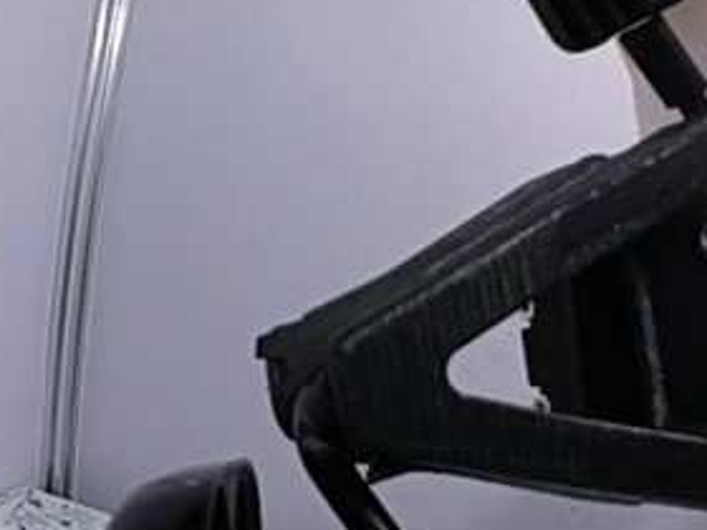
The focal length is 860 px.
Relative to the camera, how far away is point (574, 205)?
12.3 cm

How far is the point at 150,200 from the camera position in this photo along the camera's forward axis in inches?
36.35

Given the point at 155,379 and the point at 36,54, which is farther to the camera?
the point at 155,379

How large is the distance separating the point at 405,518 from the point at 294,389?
2.409ft

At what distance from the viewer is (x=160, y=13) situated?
922mm

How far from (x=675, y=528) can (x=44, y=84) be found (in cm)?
77.7

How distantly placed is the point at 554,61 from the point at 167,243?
0.444 m

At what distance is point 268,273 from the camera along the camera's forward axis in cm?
87.1

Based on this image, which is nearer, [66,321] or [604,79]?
[604,79]

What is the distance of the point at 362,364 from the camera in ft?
0.372

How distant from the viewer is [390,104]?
824mm

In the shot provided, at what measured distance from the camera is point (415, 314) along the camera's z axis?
0.116 m

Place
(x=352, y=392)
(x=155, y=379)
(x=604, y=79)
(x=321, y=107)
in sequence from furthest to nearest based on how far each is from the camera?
(x=155, y=379) → (x=321, y=107) → (x=604, y=79) → (x=352, y=392)

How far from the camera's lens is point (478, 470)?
0.381 ft

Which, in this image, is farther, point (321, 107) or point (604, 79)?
point (321, 107)

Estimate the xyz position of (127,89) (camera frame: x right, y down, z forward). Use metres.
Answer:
(-0.254, -0.199, 0.937)

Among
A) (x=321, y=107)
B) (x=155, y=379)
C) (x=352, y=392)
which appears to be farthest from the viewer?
(x=155, y=379)

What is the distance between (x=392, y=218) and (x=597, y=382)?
0.681 meters

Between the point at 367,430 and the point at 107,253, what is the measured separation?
879mm

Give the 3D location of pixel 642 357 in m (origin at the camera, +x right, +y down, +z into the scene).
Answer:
(0.048, 0.015, 0.138)

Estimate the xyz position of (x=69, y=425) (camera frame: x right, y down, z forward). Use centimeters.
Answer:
(-33.0, 18.4, 95.1)

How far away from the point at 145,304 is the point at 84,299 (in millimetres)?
80

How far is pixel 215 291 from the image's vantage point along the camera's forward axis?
2.928ft
